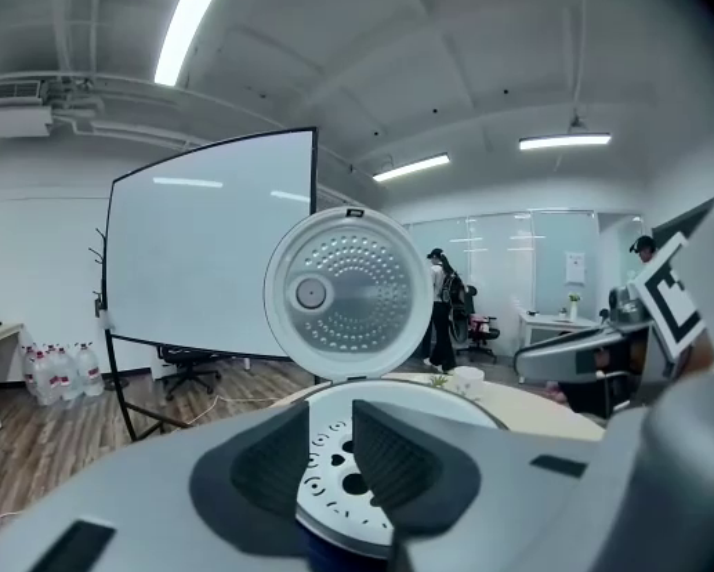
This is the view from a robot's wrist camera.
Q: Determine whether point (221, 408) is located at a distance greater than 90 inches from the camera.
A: no
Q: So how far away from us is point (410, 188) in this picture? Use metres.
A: 4.154 metres
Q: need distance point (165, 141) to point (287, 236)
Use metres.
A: 2.803 metres
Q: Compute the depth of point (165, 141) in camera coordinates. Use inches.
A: 58.2 inches
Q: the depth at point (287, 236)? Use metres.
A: 0.277 metres
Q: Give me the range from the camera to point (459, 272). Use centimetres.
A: 363.4 centimetres
